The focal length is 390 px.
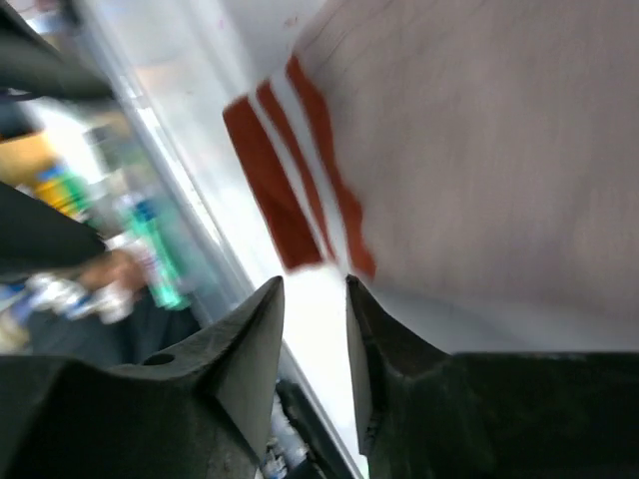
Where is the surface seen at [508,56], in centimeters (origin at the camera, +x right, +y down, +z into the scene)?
(3.1, -3.1, 6.6)

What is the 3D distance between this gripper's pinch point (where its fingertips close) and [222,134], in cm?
10.9

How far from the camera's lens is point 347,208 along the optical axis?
5.12 inches

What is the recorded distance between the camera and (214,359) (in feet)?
0.243

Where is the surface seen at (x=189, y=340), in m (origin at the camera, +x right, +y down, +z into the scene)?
(-0.032, 0.024, 0.089)

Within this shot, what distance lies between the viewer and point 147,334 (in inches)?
43.69

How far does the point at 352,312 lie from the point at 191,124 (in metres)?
0.196

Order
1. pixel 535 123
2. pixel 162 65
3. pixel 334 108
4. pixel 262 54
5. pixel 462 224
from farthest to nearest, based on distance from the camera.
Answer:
1. pixel 162 65
2. pixel 262 54
3. pixel 334 108
4. pixel 462 224
5. pixel 535 123

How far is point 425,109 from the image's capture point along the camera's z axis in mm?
86

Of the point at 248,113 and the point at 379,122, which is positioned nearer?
the point at 379,122

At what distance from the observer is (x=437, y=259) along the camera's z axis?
10.7 centimetres

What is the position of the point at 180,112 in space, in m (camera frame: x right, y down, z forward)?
(-0.099, -0.084, 0.262)

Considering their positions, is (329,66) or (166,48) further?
(166,48)

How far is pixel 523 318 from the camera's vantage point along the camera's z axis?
0.091 meters

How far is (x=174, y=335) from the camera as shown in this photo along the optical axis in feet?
3.709

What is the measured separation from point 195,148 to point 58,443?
0.264 metres

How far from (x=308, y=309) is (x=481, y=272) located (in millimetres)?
145

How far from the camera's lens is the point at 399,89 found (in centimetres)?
9.0

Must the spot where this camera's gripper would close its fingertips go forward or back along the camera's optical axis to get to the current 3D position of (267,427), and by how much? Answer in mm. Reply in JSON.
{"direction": "back", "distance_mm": 43}

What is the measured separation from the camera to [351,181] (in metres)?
0.122

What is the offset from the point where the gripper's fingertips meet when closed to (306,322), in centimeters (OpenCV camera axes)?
(-0.8, 3.5, 9.5)

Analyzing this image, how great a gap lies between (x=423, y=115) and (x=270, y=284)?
0.075m

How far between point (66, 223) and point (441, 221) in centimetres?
12.2

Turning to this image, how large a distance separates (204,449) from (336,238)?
93 millimetres

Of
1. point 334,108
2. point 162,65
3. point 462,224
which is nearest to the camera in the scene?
point 462,224

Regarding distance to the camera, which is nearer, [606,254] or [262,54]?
[606,254]

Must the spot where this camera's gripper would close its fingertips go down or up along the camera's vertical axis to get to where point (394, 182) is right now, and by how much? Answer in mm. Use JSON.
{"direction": "up", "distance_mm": 33}
